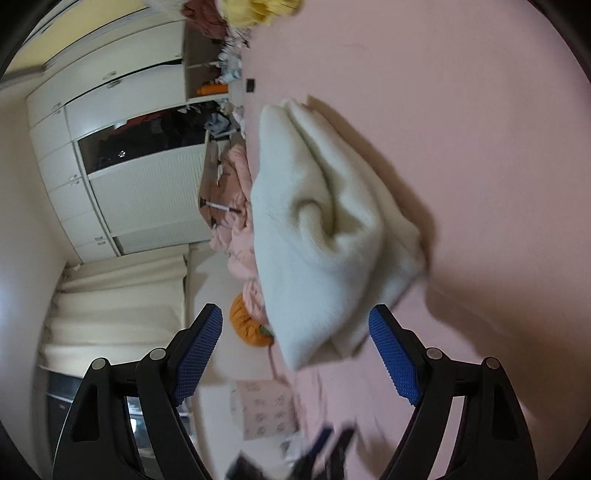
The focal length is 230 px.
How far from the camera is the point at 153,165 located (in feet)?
4.606

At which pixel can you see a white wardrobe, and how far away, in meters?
(129, 155), 1.297 meters

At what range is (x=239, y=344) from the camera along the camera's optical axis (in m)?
1.360

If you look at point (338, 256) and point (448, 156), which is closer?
point (448, 156)

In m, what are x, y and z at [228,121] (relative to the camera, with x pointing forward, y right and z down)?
(1.353, -0.449, -0.867)

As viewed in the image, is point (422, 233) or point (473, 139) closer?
point (473, 139)

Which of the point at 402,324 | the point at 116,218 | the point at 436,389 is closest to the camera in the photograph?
the point at 436,389

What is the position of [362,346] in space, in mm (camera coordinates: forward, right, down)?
(203, 68, 98)

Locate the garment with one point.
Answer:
(325, 229)

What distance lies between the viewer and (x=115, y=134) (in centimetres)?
117.3

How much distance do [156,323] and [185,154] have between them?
1.288m

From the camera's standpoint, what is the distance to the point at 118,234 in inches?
64.45

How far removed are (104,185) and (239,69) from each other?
1366 millimetres

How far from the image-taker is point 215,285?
172.7 centimetres

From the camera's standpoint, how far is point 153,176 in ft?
4.789

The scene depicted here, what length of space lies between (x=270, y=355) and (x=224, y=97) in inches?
67.55

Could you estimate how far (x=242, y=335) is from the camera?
1.167 metres

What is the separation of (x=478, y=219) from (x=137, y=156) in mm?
1904

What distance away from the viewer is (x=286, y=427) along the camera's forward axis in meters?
0.777
